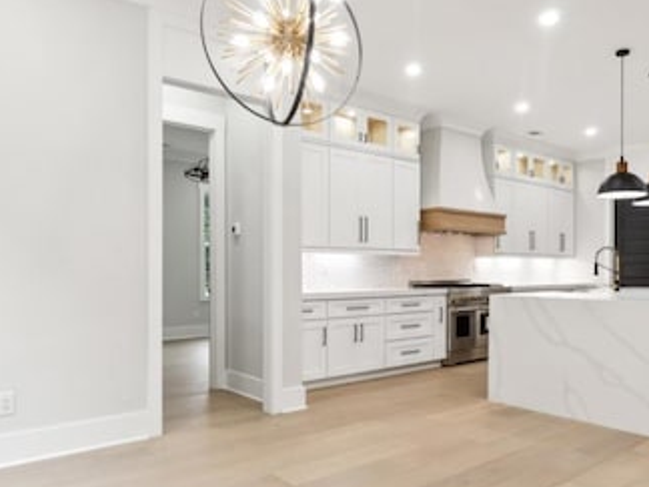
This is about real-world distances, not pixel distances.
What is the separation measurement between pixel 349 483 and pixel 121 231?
2.02 meters

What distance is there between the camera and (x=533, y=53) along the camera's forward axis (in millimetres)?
4518

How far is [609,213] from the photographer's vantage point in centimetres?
775

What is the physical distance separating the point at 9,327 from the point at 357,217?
10.8 ft

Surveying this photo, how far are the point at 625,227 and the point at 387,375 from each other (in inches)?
176

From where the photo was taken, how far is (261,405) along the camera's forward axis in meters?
4.35

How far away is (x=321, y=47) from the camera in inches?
107

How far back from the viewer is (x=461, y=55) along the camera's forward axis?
15.3ft

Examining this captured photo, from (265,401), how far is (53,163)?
2.13m

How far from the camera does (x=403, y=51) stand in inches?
183

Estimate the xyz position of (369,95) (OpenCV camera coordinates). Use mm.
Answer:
(484, -1478, 5771)

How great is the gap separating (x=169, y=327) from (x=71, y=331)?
18.2ft

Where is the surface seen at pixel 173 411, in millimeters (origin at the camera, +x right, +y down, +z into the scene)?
(-1098, 1258, 4221)

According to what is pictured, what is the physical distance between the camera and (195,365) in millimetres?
6289

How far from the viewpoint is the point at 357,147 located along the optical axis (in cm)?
570

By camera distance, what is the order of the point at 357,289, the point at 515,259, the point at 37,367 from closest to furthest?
the point at 37,367, the point at 357,289, the point at 515,259

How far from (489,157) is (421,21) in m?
3.28

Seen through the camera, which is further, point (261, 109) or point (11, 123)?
point (261, 109)

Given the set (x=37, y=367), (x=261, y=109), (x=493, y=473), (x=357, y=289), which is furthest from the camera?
(x=357, y=289)

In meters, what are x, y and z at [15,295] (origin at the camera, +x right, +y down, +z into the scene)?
(-1.65, 0.29, 3.21)

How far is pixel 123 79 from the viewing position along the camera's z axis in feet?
11.9

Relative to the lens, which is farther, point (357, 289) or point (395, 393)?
point (357, 289)

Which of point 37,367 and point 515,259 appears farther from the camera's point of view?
point 515,259
